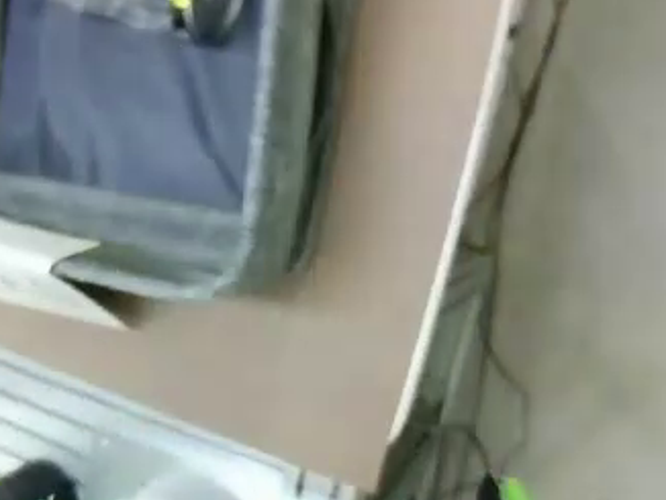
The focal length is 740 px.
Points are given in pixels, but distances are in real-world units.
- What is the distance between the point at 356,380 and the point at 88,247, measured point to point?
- About 163 millimeters
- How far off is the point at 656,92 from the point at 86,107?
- About 984 millimeters
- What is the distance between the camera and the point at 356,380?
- About 407 millimeters
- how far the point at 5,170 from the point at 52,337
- About 119 millimeters
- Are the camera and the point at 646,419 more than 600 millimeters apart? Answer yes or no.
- Yes
